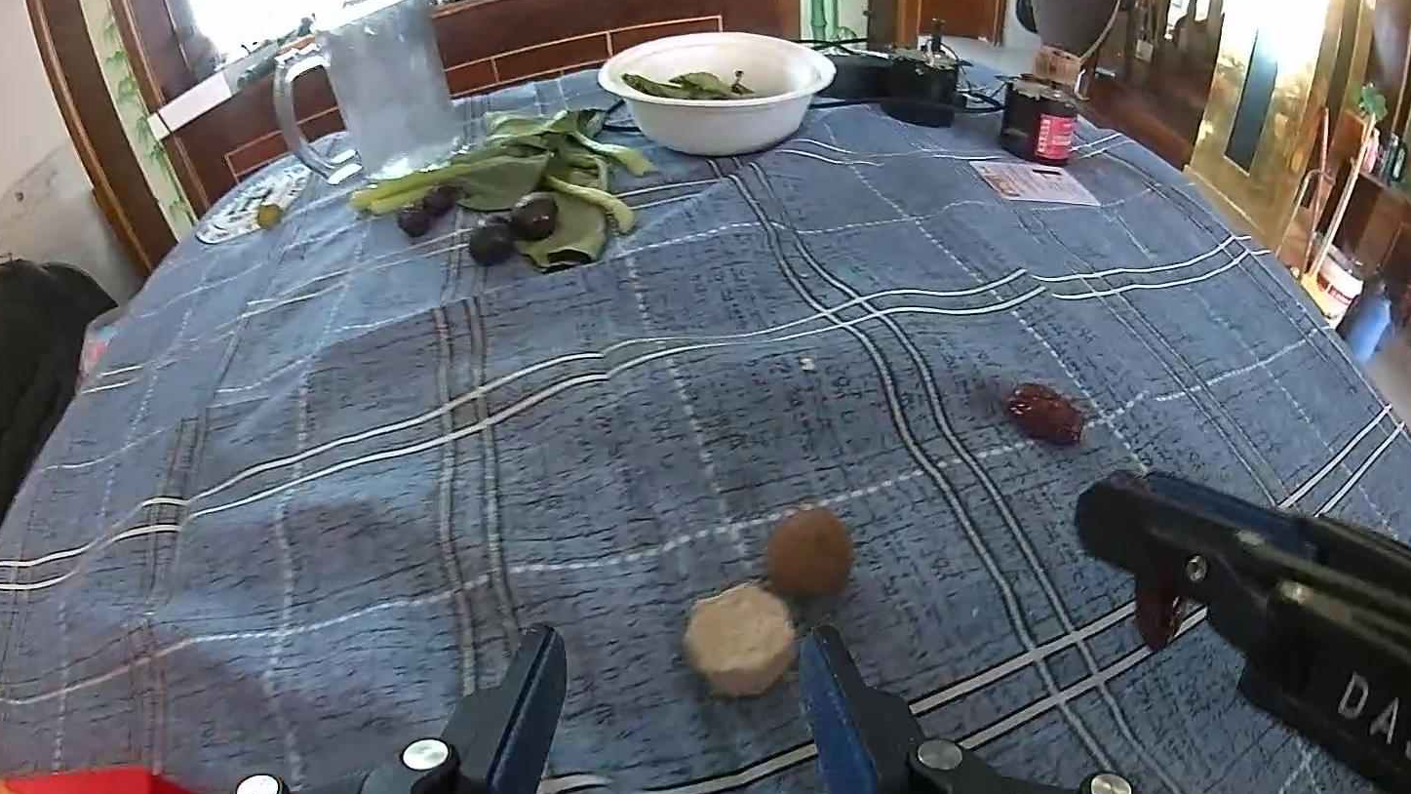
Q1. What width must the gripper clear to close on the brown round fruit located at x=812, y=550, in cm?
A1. 2.4

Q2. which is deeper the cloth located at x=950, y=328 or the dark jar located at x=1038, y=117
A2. dark jar

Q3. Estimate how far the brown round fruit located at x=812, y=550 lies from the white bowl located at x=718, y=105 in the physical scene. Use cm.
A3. 26.3

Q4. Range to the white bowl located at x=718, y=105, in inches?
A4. 11.2

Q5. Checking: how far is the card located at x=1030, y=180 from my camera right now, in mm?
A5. 314

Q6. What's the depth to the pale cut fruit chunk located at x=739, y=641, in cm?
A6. 14.0

